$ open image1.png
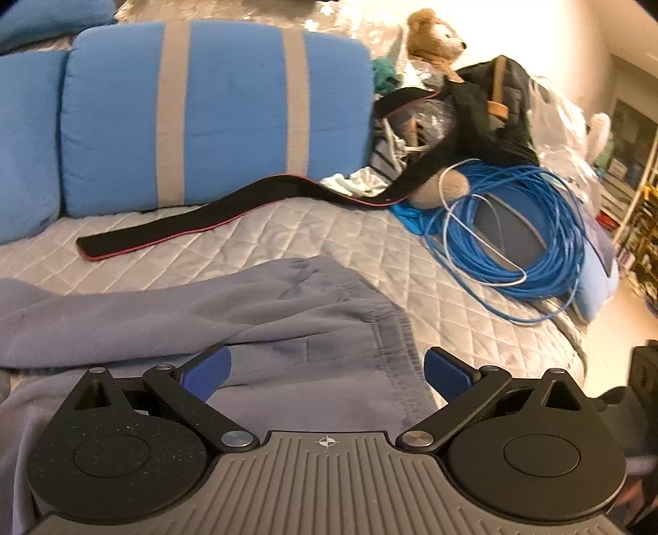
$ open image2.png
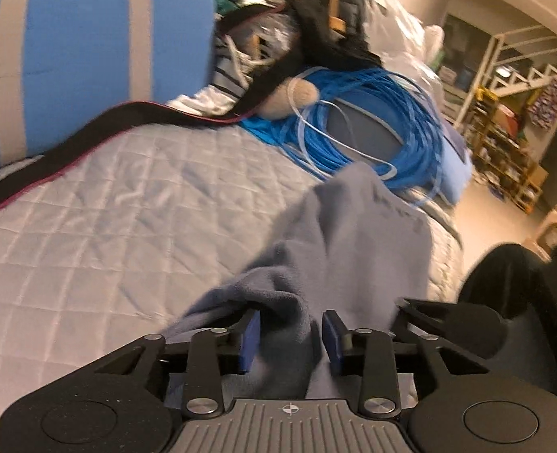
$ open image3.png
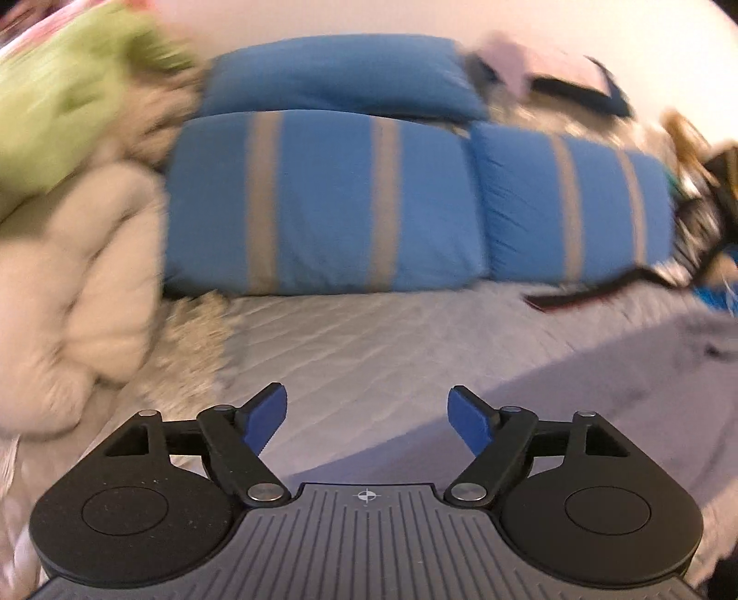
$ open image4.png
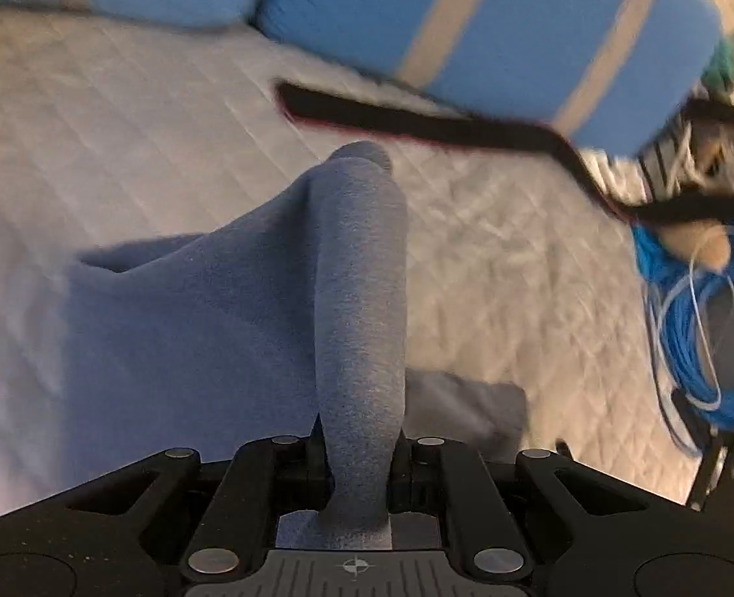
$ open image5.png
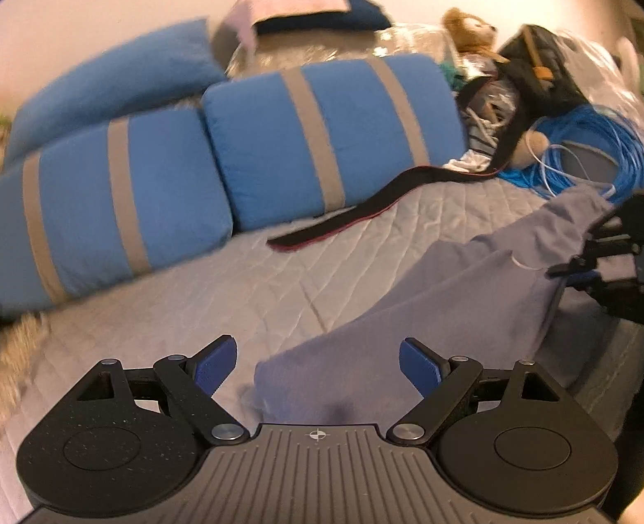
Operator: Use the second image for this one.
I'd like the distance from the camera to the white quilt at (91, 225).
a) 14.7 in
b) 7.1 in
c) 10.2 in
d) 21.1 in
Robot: c
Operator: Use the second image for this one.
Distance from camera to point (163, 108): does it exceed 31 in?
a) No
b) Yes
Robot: a
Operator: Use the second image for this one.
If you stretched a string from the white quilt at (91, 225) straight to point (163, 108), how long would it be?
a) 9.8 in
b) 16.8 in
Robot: a
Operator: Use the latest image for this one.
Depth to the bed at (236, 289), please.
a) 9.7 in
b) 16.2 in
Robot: b
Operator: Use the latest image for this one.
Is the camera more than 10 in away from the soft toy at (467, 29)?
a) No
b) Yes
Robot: b
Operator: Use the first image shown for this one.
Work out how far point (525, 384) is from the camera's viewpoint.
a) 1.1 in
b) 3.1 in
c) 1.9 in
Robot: b
